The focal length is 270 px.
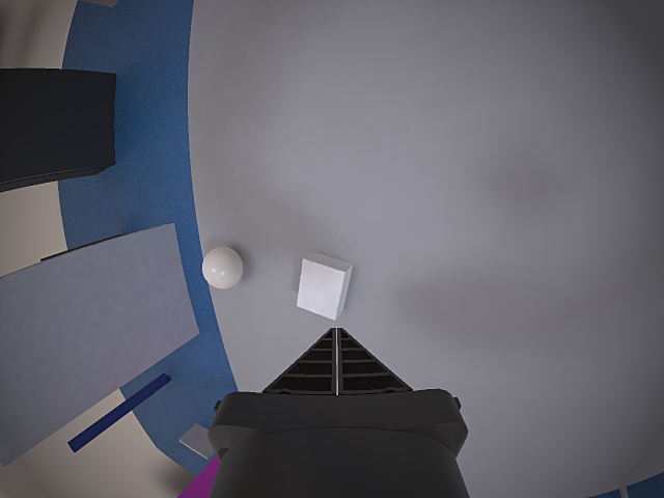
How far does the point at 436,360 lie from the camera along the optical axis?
8.36 inches

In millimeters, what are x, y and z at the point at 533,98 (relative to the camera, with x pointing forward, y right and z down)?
(134, 141, -105)

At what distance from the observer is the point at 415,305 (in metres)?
0.207

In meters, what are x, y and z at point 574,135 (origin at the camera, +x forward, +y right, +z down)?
(0.128, 0.172, -0.081)

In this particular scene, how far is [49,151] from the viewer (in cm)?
105.7

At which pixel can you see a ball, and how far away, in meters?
(222,268), 0.227 meters

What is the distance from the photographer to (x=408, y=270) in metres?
0.202

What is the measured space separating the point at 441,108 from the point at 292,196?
0.135 meters

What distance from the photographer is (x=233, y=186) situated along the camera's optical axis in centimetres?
24.1

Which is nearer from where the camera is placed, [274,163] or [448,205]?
[448,205]

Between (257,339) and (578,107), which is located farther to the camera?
(257,339)

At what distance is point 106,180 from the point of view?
172.5cm

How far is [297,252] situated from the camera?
234 mm

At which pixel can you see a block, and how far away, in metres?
(324,284), 0.209 metres

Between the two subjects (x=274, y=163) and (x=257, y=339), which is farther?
(x=257, y=339)

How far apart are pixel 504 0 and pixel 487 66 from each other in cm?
6.8

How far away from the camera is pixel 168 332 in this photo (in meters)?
1.393

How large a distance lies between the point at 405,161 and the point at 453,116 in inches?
1.91

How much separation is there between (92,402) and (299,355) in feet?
4.811
